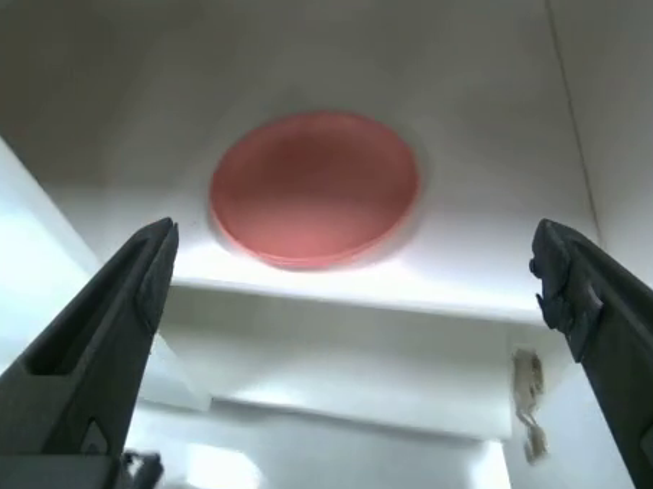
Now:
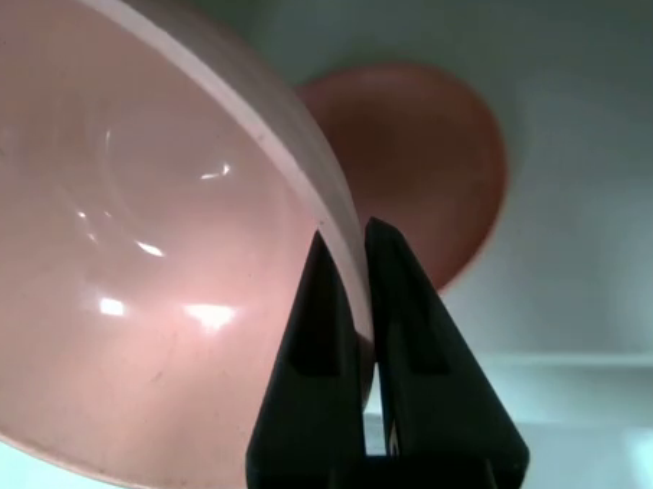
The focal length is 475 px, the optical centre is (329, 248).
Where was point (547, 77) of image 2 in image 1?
[455, 143]
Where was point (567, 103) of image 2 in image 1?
[463, 159]
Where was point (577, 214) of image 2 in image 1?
[458, 217]
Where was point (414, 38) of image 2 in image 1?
[380, 102]
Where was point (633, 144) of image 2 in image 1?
[494, 188]
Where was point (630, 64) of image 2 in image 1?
[500, 147]
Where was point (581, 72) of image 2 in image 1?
[474, 145]
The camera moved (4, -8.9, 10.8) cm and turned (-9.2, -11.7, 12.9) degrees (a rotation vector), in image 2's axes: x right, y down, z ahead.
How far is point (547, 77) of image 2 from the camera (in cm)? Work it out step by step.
Same point in image 1: (455, 143)
Lens distortion: small
Without the rotation = (455, 143) rotated by (9.2, 11.7, -12.9) degrees = (536, 6)
Shift in y = 6 - 77 = -71 px
Pixels from centre = 6 - 248 = -242 px
Depth = (focal length × move down - pixels from centre × move ahead) / shift = (475 × (-8.9) - (-242) × 10.8) / (-71) = (-4227.5 - (-2613.6)) / (-71) = -1613.9 / (-71) = 22.7 cm
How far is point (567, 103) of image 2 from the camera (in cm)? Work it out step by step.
Same point in image 1: (463, 159)
Lens distortion: small
Without the rotation = (463, 159) rotated by (9.2, 11.7, -12.9) degrees = (549, 22)
Shift in y = 22 - 103 = -81 px
Pixels from centre = 22 - 248 = -226 px
Depth = (focal length × move down - pixels from centre × move ahead) / shift = (475 × (-8.9) - (-226) × 10.8) / (-81) = (-4227.5 - (-2440.8)) / (-81) = -1786.7 / (-81) = 22.1 cm
